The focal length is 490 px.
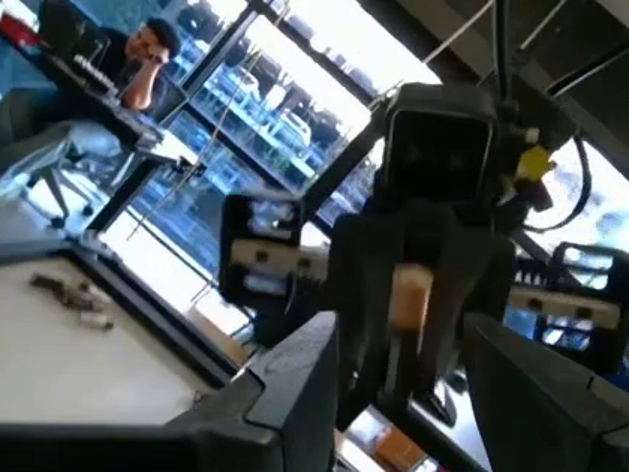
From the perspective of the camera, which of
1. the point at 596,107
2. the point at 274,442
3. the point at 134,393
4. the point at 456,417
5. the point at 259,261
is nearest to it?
the point at 274,442

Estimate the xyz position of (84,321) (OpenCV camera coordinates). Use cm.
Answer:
(-26.2, 9.8, 57.2)

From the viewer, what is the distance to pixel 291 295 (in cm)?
23.3

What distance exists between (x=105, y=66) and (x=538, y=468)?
8.691 feet

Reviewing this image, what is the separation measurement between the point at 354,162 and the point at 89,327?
0.556 metres

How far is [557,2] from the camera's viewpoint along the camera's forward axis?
2603 mm

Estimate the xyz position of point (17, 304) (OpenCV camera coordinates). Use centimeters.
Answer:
(-30.5, 7.1, 51.8)

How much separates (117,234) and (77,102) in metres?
0.758

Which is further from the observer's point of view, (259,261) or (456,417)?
(456,417)

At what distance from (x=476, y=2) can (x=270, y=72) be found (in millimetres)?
1335

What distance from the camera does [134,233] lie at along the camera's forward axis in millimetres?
2920

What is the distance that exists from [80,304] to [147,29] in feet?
7.364

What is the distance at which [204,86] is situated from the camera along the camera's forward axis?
3.242 meters

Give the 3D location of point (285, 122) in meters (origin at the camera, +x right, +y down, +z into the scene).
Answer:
(-0.182, -0.737, 3.178)

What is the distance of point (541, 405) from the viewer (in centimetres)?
6.4

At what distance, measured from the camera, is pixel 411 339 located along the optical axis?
0.422ft

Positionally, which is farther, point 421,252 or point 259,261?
point 259,261

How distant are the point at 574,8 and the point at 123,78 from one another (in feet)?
7.924

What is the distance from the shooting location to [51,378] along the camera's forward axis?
0.466m

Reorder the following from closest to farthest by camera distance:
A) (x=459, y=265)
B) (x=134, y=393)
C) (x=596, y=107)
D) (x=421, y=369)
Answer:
(x=421, y=369)
(x=459, y=265)
(x=134, y=393)
(x=596, y=107)

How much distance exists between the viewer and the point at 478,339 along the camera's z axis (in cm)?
8.8

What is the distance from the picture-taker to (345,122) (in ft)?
10.203

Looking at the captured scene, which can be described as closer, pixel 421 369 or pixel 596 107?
pixel 421 369
